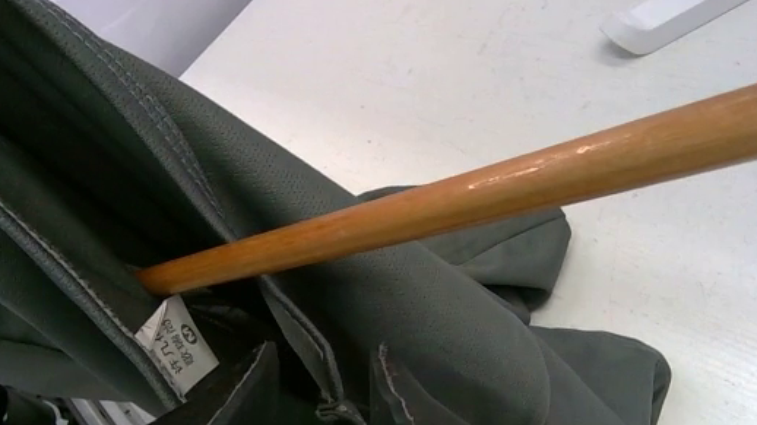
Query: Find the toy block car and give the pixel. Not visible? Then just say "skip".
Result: skip
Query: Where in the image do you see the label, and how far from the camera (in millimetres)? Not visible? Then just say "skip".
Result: column 174, row 343, 144 mm
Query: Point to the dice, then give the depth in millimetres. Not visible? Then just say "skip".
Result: skip
